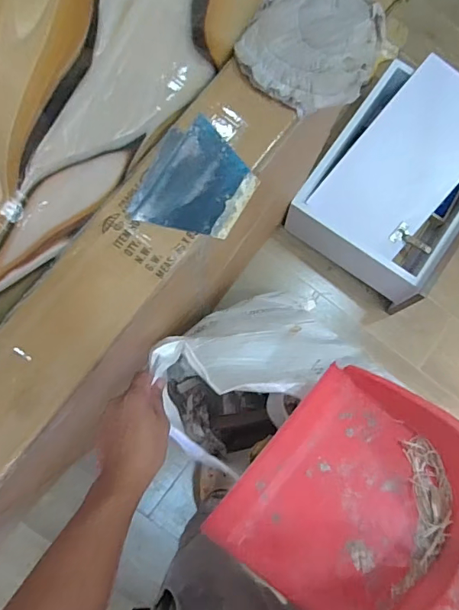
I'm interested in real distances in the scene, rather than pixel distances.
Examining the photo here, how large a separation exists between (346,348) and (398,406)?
19.1cm

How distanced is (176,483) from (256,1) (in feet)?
3.990

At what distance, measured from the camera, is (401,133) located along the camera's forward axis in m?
1.298

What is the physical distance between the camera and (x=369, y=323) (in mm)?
1430

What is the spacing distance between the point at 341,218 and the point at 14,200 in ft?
3.409

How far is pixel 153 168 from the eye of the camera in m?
0.524

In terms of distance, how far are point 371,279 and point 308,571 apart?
1074 millimetres

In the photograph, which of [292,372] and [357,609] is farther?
[292,372]

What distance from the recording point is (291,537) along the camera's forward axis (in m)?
0.490

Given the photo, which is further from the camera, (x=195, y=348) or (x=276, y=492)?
(x=195, y=348)

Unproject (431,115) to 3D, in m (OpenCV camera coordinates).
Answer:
(0.569, -0.531, 1.286)

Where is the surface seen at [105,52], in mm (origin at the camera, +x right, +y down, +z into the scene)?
(-91, -186, 353)

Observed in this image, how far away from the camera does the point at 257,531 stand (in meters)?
0.488

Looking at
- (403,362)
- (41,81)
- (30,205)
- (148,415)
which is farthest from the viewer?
(403,362)

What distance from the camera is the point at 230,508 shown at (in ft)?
1.628

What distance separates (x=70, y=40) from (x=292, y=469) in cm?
46.5

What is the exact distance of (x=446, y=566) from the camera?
1.473 feet

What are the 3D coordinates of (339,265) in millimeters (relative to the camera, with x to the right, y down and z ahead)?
(346, -122, 1436)

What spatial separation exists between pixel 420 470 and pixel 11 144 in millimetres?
539

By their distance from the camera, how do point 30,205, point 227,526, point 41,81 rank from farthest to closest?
1. point 227,526
2. point 30,205
3. point 41,81

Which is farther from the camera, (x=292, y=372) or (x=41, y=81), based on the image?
(x=292, y=372)

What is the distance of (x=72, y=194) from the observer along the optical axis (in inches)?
18.21

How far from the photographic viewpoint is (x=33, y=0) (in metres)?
0.267
